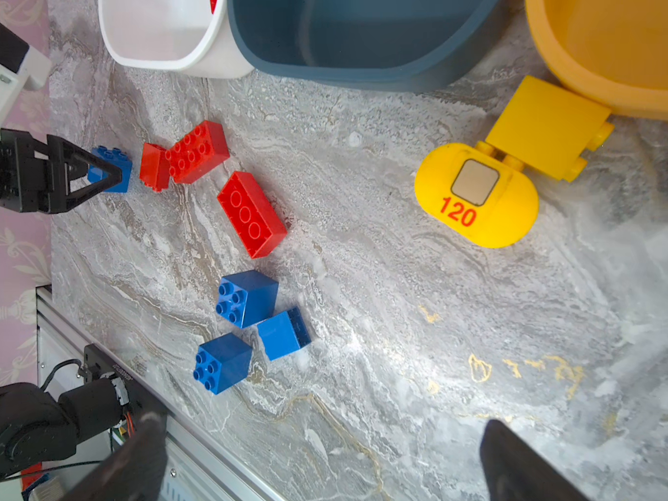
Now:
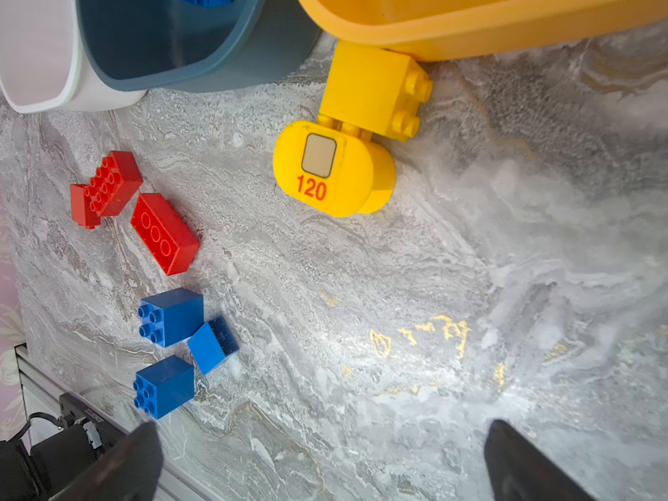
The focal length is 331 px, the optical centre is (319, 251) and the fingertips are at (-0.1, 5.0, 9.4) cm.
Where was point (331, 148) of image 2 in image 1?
[491, 178]
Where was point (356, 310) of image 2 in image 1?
[458, 332]
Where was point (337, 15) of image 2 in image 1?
[577, 62]
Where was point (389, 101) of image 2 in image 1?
[574, 148]
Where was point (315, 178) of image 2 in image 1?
[465, 204]
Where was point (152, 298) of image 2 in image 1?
[231, 277]
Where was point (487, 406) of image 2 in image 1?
[587, 450]
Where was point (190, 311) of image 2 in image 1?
[266, 296]
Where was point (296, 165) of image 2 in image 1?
[444, 186]
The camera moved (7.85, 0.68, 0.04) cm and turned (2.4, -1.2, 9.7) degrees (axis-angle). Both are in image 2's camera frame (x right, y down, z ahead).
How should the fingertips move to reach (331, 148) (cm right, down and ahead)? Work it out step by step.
Match in image 1: (491, 178)
Lens distortion: small
With the camera's turn undone = (491, 178) rotated by (-2.4, 1.2, -9.7) degrees = (484, 163)
Disparity in x = 484 − 331 = 153 px
Pixels from centre = 484 − 319 = 165 px
Depth = (focal length × move right − pixels from centre × move ahead) / disparity = (331 × 7.85 − 165 × 0.04) / 153 = (2598.35 − 6.6) / 153 = 2591.75 / 153 = 16.9 cm
Right of the camera ≈ 0.6 cm
Down from the camera ≈ -4.9 cm
Offset = (right, down, depth) − fingertips = (0.6, -4.9, 16.9) − (-0.1, 5.0, 9.4) = (0.7, -9.9, 7.5) cm
Would closing now pinch that exact spot? no
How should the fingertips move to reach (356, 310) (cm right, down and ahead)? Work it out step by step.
Match in image 1: (458, 332)
Lens distortion: small
With the camera's turn undone = (458, 332) rotated by (-2.4, 1.2, -9.7) degrees = (481, 322)
Disparity in x = 481 − 356 = 125 px
Pixels from centre = 481 − 319 = 162 px
Depth = (focal length × move right − pixels from centre × move ahead) / disparity = (331 × 7.85 − 162 × 0.04) / 125 = (2598.35 − 6.48) / 125 = 2591.87 / 125 = 20.7 cm
Right of the camera ≈ 2.3 cm
Down from the camera ≈ 3.5 cm
Offset = (right, down, depth) − fingertips = (2.3, 3.5, 20.7) − (-0.1, 5.0, 9.4) = (2.4, -1.5, 11.3) cm
Would closing now pinch that exact spot? no
